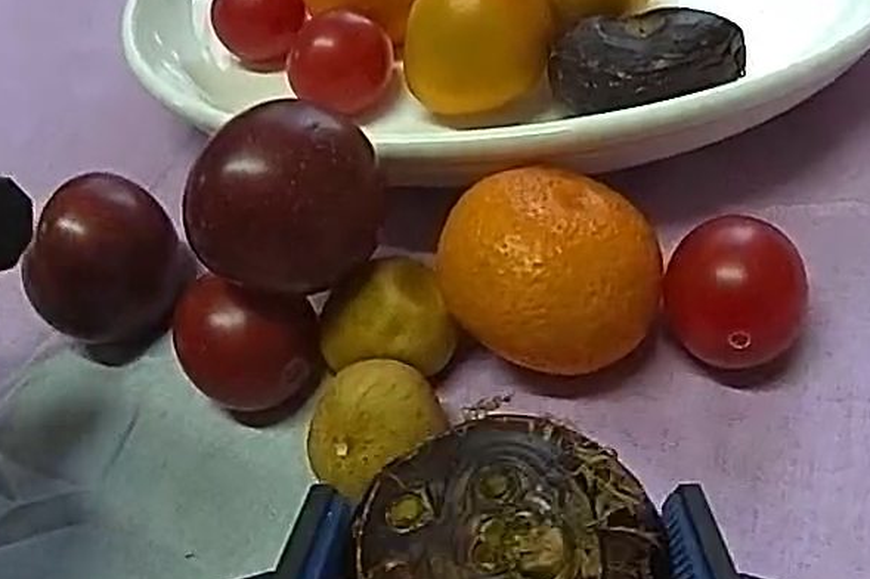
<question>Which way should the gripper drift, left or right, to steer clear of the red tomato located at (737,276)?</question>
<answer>Left.</answer>
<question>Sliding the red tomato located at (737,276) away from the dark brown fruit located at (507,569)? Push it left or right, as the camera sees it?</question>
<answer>Right.</answer>
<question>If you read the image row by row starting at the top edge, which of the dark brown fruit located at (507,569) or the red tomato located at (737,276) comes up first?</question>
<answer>The red tomato.</answer>
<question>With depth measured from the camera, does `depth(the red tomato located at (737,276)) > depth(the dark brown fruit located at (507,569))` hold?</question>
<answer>Yes.</answer>
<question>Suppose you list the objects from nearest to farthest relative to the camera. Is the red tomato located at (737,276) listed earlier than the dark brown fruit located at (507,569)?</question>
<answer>No.</answer>
